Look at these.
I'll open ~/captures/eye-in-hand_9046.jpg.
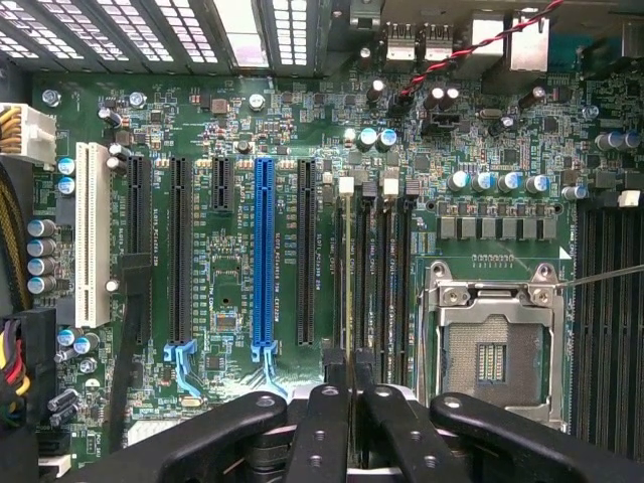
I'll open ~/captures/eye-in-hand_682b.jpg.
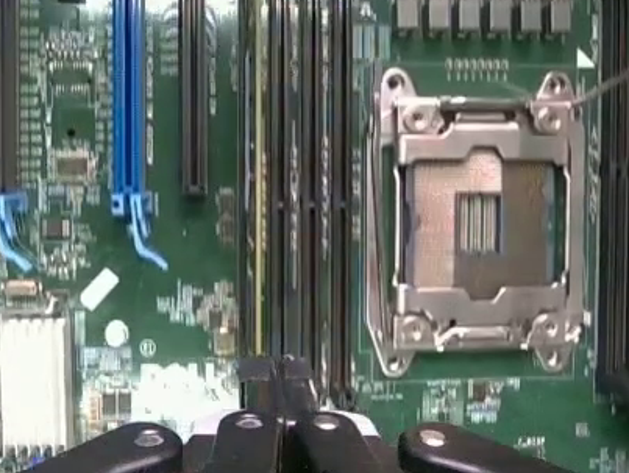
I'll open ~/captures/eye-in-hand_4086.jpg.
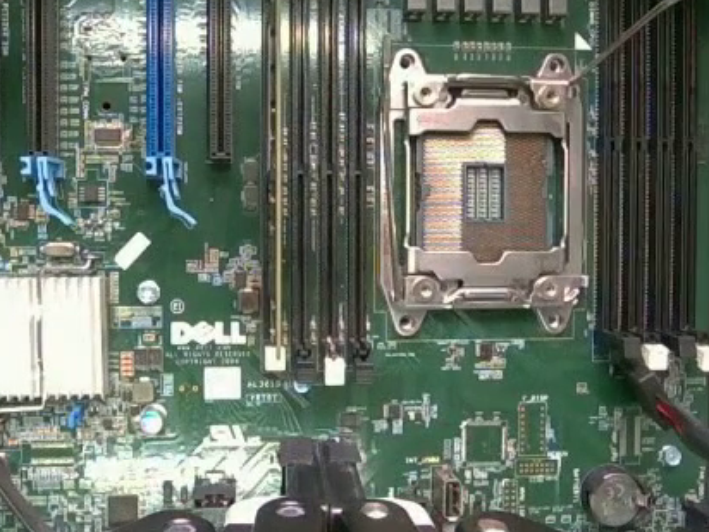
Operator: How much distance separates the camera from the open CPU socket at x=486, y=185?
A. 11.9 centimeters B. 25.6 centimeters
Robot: B.
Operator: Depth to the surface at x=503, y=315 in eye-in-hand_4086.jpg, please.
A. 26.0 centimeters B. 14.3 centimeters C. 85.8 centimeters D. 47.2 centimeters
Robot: A.
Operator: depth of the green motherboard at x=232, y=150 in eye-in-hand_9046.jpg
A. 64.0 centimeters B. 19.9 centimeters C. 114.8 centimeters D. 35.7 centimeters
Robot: B.
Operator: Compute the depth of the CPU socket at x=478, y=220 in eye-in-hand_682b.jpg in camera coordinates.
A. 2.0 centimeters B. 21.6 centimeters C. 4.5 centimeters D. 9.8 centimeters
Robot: B.
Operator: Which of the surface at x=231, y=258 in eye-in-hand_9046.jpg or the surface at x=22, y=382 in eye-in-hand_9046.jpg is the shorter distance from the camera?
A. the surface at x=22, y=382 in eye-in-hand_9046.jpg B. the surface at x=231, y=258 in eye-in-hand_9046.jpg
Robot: A.
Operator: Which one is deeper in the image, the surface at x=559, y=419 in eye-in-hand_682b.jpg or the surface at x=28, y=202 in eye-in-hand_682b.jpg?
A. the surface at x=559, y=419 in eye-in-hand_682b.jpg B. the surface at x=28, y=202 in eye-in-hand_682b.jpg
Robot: A.
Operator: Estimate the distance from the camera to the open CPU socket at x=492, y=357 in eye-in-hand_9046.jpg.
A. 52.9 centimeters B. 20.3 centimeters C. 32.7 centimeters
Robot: B.
